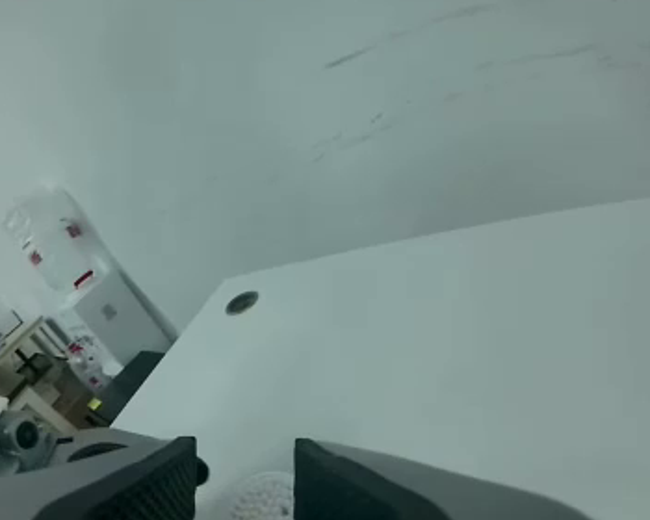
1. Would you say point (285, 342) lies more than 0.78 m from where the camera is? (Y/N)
N
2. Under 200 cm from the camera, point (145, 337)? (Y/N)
Y
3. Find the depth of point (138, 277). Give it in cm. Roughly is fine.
approximately 105 cm
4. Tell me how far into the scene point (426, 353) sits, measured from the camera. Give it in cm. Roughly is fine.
approximately 29 cm
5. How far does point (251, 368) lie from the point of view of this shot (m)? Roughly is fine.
approximately 0.34 m
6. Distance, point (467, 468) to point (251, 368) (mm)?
approximately 264 mm
